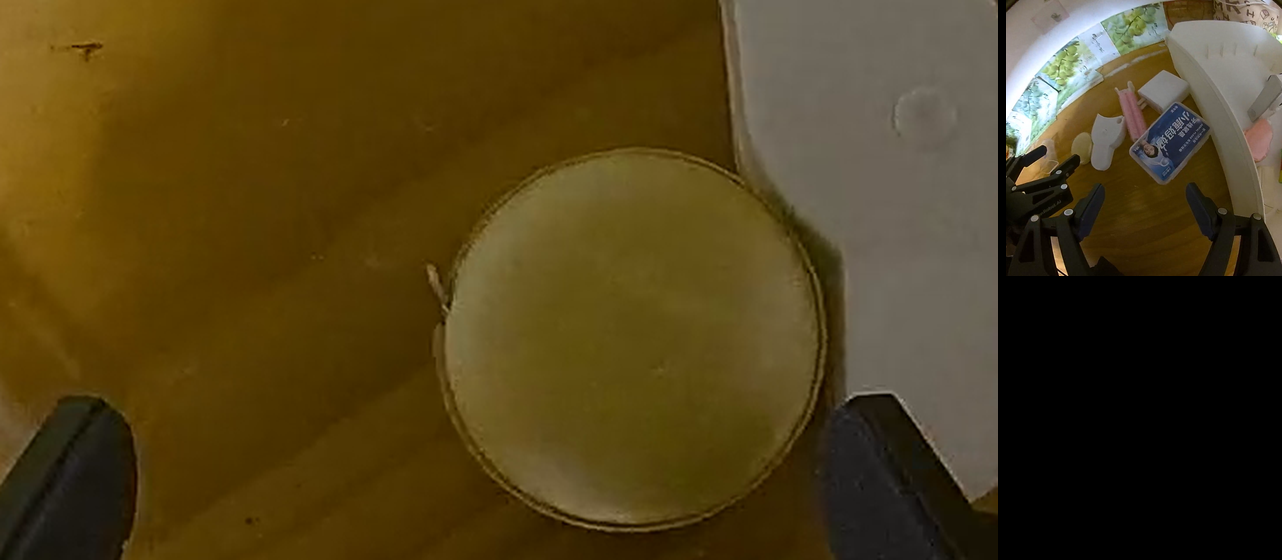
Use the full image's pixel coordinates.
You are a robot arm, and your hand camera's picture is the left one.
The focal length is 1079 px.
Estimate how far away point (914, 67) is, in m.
0.147
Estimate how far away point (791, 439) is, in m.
0.135
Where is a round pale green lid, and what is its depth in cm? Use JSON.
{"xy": [634, 338], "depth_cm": 14.1}
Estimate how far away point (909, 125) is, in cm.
14.4
